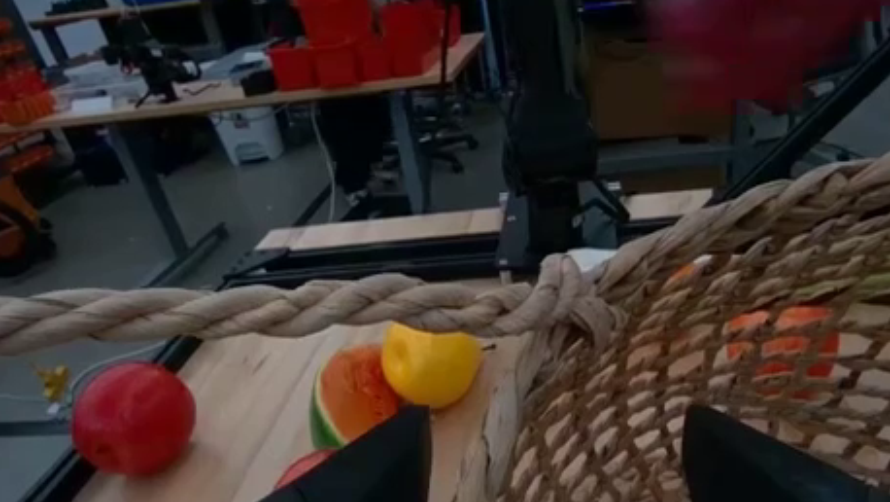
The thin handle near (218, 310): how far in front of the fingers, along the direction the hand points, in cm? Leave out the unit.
1.7
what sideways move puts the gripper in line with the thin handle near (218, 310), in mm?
66 left
